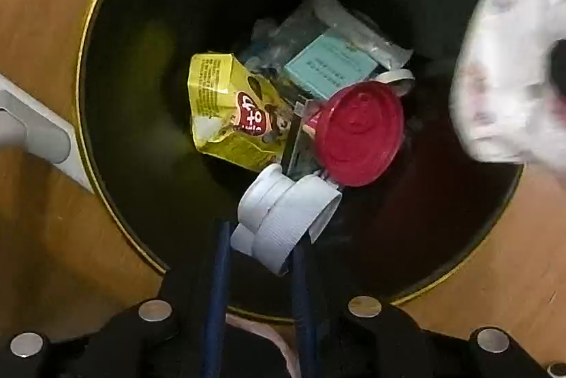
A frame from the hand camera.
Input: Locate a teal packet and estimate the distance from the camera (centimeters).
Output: [331, 65], 35.0 cm
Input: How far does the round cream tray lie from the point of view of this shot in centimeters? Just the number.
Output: not in frame
